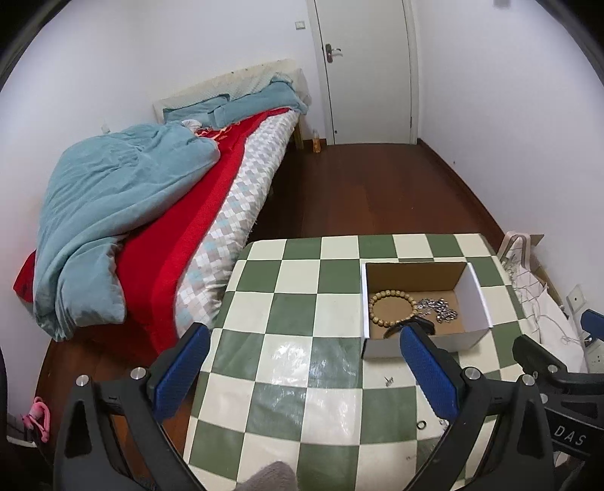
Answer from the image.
(1) farther from camera: the point at [347, 445] or the point at [329, 201]?
Solution: point at [329, 201]
(2) From where this photo was taken, how far away is the point at [287, 121], in cm? No need to be exact. Digits only.
Solution: 132
(3) How far back from the lens is the point at [203, 180], in cm? No need to be exact. Digits only.
Solution: 69
(4) The point at [273, 409] from the point at [203, 180], distance, in cm? No need to be exact. Digits only.
Solution: 70
